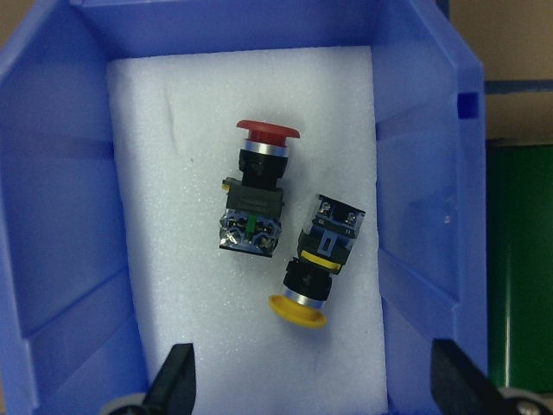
**Question:** Find the red-capped push-button. Give the pixel, then the depth in metres.
**Answer:** (255, 194), 0.237 m

**Question:** I'd like the distance from the camera to the yellow-capped push-button. (Unit: metres)
**Answer:** Roughly 0.236 m

**Question:** Range to the blue plastic bin at (60, 216)? (Unit: metres)
**Answer:** Roughly 0.196 m

